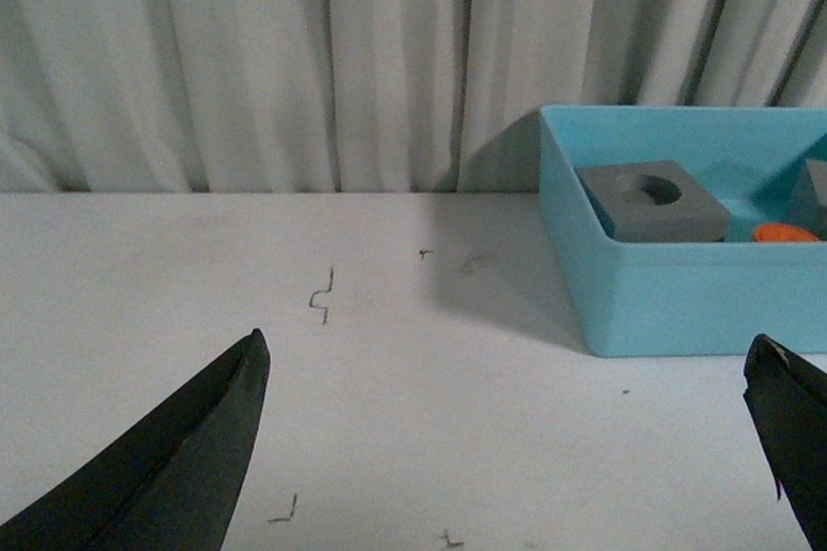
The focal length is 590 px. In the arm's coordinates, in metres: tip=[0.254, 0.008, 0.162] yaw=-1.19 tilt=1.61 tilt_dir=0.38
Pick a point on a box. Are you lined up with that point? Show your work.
Box: pixel (708, 290)
Where the gripper would land if lowered vertically: below the image
Error right in the image: about 0.171 m
Error up in the image: about 0.233 m
Image right, in the arm's axes = (cos(yaw), sin(yaw)) = (cos(-1.19), sin(-1.19)) = (0.372, -0.928)
Image up, in the arm's axes = (-sin(yaw), cos(yaw)) = (0.928, 0.372)
Move = error right * image right + error up * image up = 0.171 * (0.372, -0.928) + 0.233 * (0.928, 0.372) = (0.280, -0.072) m
Target = tip + move = (0.254, 0.008) + (0.280, -0.072) = (0.534, -0.064) m
Length of the move = sqrt(0.280^2 + (-0.072)^2) = 0.289 m
Lined up (within 0.02 m)? 0.289 >= 0.02, so no
